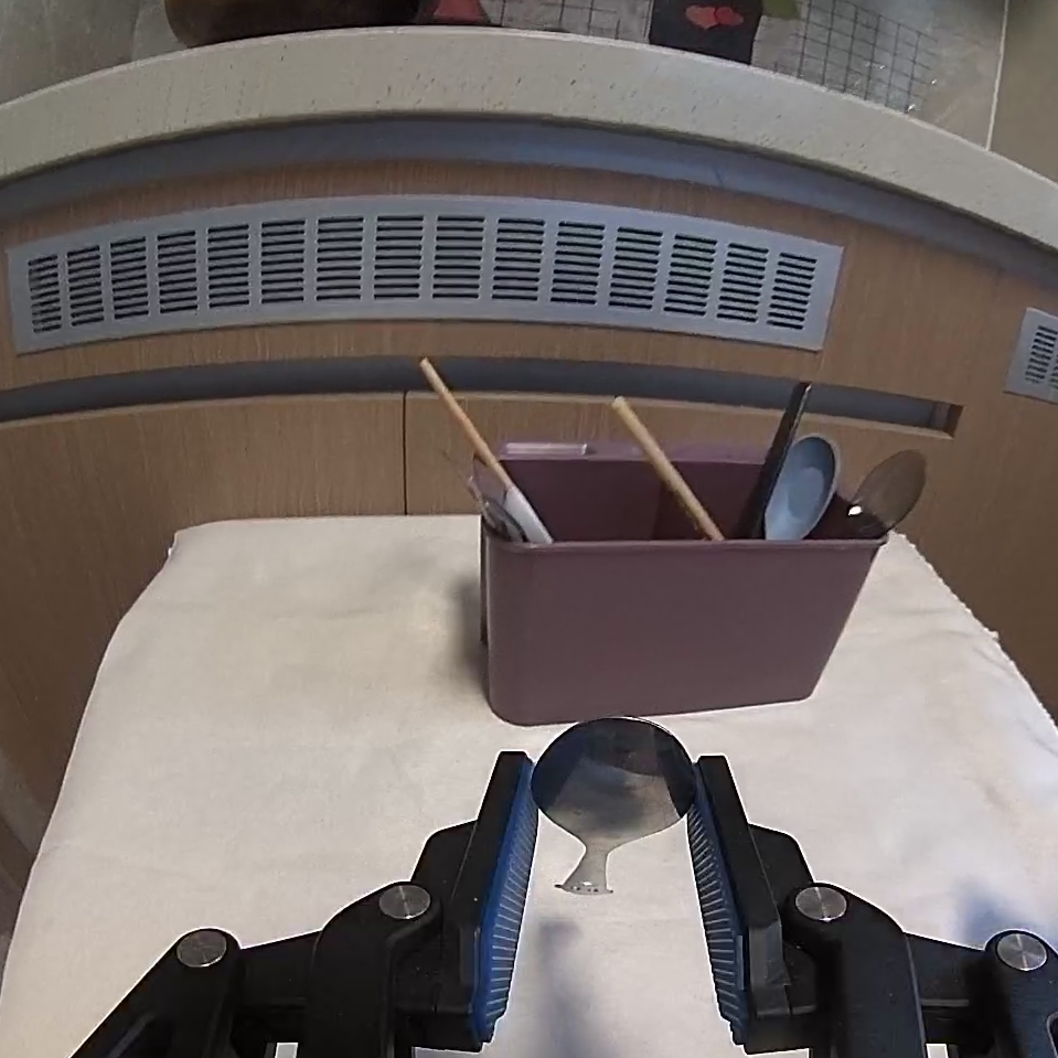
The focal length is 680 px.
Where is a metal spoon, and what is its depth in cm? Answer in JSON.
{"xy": [615, 780], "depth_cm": 12.5}
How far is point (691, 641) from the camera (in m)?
0.305
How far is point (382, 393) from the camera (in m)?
0.425
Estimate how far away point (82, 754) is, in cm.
25.5
